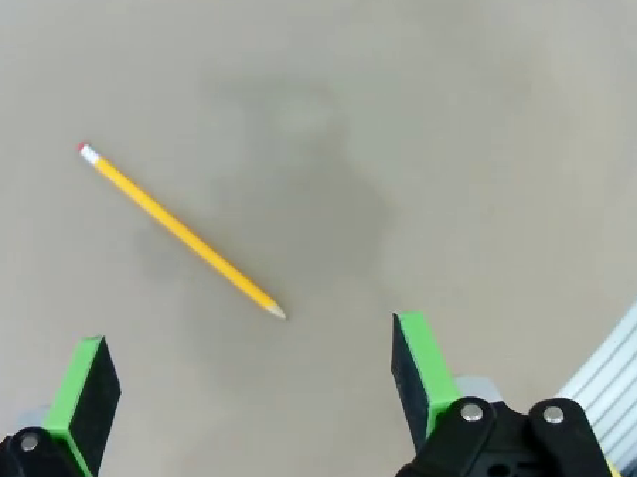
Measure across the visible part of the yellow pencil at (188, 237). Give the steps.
True span ~ 18.2 cm
Edge pixels: (80, 147), (284, 317)
Apparent span = sqrt((284 - 80)**2 + (317 - 147)**2) = 266 px
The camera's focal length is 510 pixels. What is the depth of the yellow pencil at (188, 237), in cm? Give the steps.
Distance from the camera = focal length * true span / apparent span = 510 * 18.2 / 266 = 34.9 cm
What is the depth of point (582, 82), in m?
0.307
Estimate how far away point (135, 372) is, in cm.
36.0
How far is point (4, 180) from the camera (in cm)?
35.3
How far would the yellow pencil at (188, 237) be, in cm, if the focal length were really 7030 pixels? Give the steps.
Distance from the camera = focal length * true span / apparent span = 7030 * 18.2 / 266 = 481.0 cm
